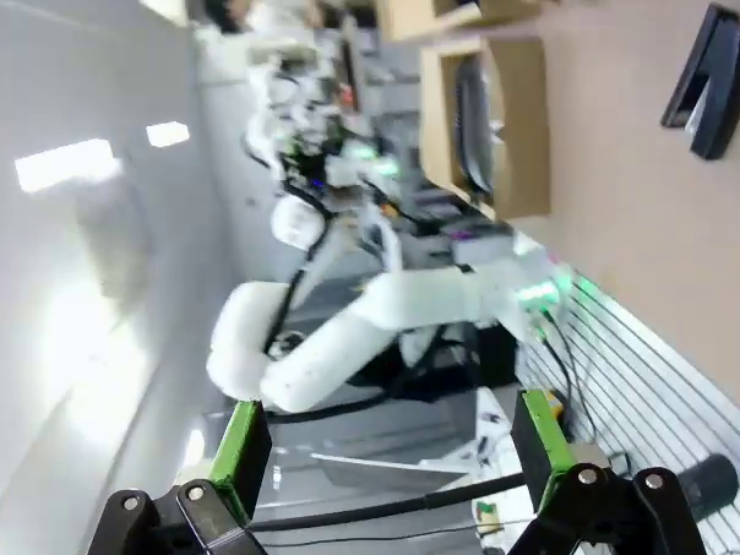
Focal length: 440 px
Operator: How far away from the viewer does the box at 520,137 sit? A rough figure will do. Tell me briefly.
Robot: It's about 53 centimeters away.
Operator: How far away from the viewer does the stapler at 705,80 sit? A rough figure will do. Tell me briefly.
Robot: It's about 24 centimeters away.
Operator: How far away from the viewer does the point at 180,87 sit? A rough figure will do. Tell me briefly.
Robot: It's about 456 centimeters away.
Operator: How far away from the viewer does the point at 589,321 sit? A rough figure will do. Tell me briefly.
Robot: It's about 76 centimeters away.
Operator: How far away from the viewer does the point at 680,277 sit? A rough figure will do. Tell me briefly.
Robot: It's about 34 centimeters away.
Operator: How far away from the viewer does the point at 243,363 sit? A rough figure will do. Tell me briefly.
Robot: It's about 85 centimeters away.
